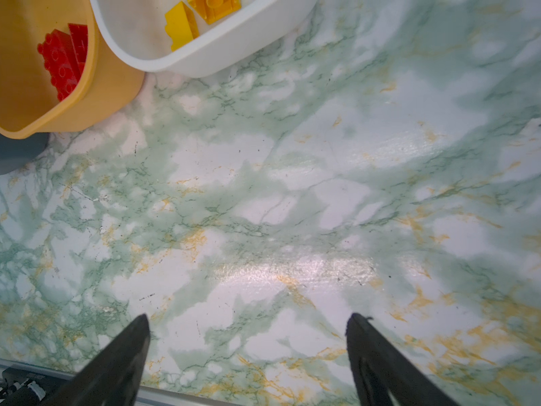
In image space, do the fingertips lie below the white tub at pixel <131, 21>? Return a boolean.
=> True.
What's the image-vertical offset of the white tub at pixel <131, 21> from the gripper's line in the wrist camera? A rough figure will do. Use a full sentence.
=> The up/down move of the end effector in its own frame that lines it up with the white tub at pixel <131, 21> is 0.12 m up.
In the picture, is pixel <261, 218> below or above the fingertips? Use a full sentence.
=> In the picture, pixel <261, 218> is above the fingertips.
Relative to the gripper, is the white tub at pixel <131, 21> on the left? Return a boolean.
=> True
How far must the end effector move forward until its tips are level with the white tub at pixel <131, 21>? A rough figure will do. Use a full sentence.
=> Along the tool axis, the white tub at pixel <131, 21> sits beyond the tool tip by 0.15 m.
